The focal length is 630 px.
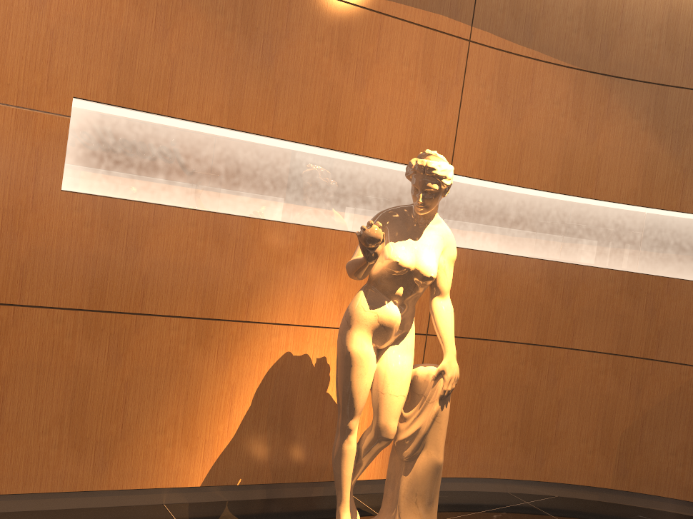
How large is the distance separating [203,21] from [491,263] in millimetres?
2032

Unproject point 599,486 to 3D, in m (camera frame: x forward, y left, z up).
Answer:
(3.90, -1.56, -1.40)

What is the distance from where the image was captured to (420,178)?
104 inches

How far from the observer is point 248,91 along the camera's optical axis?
304 centimetres

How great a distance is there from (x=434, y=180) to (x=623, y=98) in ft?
6.08

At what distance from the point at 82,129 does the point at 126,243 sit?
20.8 inches

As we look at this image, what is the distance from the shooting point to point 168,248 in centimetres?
296

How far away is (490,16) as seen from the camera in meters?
3.55

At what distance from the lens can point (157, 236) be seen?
2.94m

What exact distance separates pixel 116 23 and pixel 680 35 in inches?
126

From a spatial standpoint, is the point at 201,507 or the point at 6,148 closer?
the point at 6,148

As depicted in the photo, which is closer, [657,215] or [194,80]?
[194,80]

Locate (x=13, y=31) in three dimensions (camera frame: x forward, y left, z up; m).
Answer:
(2.63, 1.38, 0.94)

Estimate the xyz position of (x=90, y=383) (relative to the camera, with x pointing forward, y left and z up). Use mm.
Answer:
(2879, 1156, -558)

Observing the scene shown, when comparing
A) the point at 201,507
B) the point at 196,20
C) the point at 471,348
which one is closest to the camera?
the point at 196,20

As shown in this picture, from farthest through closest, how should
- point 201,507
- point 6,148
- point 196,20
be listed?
point 201,507 → point 196,20 → point 6,148

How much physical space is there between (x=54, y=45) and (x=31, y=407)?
156cm

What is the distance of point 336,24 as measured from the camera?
3.19 metres

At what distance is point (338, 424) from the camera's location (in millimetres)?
2860

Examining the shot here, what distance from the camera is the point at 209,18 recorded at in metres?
2.94

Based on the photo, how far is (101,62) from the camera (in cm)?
277

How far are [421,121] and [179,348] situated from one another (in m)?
1.73

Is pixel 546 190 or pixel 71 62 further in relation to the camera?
pixel 546 190
